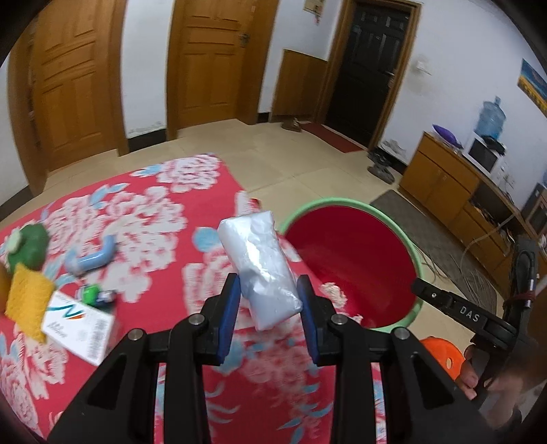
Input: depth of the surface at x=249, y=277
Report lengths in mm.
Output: Roughly 113 mm from the viewpoint.
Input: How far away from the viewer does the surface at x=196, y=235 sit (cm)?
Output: 23.2 cm, roughly.
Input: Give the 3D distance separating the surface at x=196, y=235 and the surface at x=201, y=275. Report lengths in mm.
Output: They're about 54 mm apart.
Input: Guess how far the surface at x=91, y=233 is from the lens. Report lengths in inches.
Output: It's 7.8 in away.
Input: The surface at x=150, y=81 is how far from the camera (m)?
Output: About 1.099 m from the camera.
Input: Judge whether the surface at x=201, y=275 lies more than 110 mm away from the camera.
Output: Yep.
